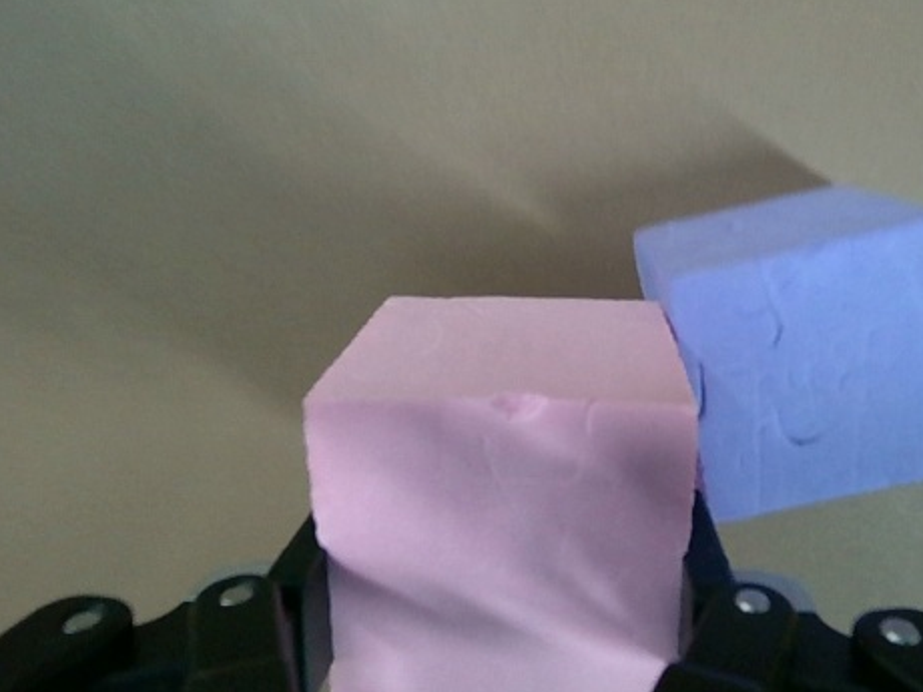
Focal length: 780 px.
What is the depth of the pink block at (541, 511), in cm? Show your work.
True size ~ 5.9 cm
Edges: (314, 511), (689, 511)
Size in pixels = 689 - 314 = 375 px
Depth = focal length * true size / size in pixels = 780 * 5.9 / 375 = 12.3 cm
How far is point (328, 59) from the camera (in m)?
0.206
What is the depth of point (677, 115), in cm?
21.3
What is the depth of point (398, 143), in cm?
21.1
